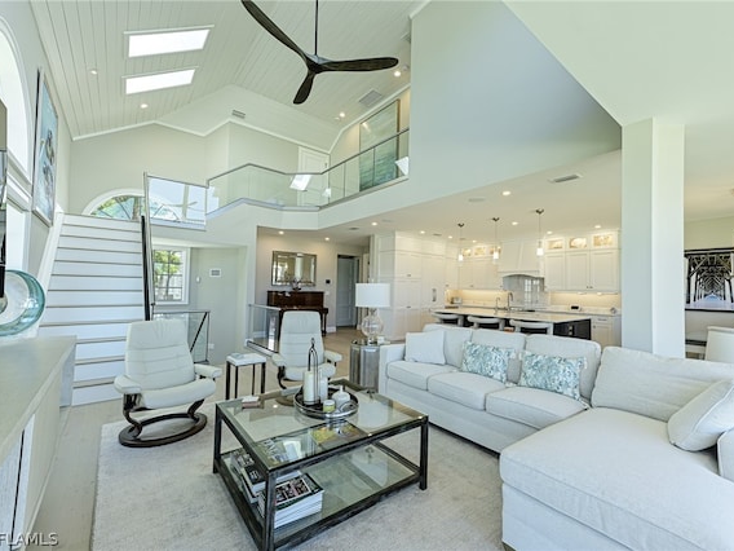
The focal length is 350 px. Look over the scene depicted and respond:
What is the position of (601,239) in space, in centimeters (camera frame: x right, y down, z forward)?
(498, -75, 713)

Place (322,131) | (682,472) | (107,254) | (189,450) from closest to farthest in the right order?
(682,472), (189,450), (107,254), (322,131)

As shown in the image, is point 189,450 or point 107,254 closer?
point 189,450

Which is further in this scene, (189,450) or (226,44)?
(226,44)

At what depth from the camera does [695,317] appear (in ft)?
19.2

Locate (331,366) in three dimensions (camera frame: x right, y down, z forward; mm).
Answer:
(-375, 992, 3792)

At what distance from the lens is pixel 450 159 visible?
493 cm

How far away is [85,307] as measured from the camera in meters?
4.54

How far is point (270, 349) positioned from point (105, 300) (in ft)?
8.79

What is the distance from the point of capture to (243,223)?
7518mm

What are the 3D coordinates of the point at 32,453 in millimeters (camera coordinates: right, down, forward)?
(-1670, 892, 1809)

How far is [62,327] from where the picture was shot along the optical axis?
423 cm

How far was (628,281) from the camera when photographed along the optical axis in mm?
2715

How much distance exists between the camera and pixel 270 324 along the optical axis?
6.95 m

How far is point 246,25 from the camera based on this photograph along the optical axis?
19.9 feet

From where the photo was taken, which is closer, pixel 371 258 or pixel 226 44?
pixel 226 44

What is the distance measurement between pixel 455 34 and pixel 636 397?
5224 millimetres

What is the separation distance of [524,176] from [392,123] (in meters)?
4.89

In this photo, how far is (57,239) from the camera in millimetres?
5204

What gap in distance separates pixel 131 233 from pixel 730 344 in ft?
25.9

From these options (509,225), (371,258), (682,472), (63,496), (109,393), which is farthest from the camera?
(371,258)

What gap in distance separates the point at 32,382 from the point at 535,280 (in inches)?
353

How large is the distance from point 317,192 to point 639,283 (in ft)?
22.3
